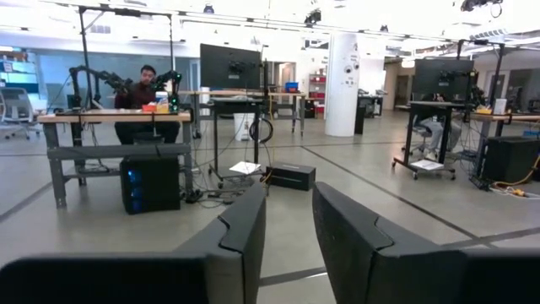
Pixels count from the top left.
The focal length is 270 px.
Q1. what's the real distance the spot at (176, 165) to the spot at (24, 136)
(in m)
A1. 4.71m.

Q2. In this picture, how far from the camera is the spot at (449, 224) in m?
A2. 2.38m.

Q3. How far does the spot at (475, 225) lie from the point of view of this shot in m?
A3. 2.36m.

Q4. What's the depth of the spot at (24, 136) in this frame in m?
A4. 5.21m.

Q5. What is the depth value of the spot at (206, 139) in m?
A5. 4.73m.

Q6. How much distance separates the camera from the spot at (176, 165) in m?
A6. 2.48m.

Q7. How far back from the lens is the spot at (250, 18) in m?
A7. 5.14m.

